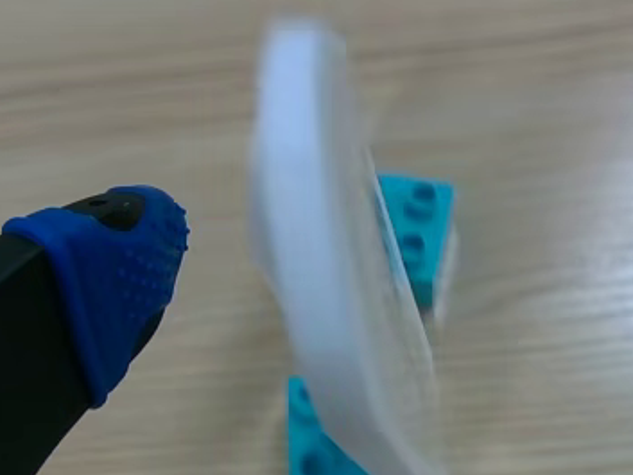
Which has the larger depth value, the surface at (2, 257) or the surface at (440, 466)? the surface at (440, 466)
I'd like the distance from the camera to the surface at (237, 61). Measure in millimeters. approx. 278 millimetres
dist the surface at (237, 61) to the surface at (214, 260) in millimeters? approx. 86 millimetres
